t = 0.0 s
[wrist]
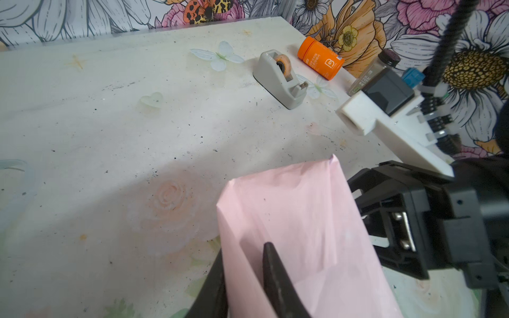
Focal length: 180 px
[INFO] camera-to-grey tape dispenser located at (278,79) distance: 14.0 inches
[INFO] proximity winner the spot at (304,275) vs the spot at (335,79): the spot at (304,275)
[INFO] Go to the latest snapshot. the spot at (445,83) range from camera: 17.7 inches
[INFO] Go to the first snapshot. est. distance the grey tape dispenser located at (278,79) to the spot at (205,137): 7.3 inches
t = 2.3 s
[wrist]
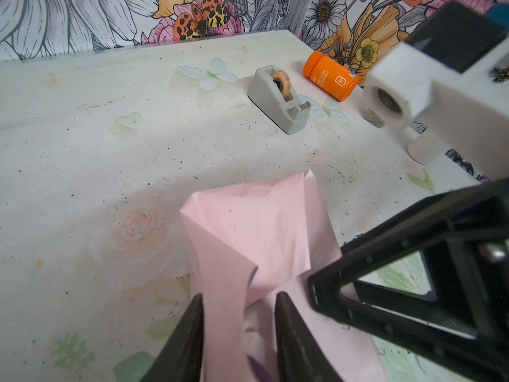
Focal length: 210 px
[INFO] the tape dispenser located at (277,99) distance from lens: 14.3 inches
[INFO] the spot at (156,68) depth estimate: 15.0 inches
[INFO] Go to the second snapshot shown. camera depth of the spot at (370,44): 21.8 inches
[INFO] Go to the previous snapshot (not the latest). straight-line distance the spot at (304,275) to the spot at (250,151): 8.2 inches
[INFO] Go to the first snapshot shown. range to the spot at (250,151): 11.5 inches
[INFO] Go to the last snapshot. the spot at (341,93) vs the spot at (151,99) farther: the spot at (341,93)
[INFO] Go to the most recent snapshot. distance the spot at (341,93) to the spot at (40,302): 21.3 inches
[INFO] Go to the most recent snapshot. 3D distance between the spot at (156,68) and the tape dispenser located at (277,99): 9.1 inches
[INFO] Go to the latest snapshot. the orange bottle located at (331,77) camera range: 17.7 inches
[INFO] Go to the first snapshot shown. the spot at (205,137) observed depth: 11.2 inches
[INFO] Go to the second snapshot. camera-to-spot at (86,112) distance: 11.4 inches
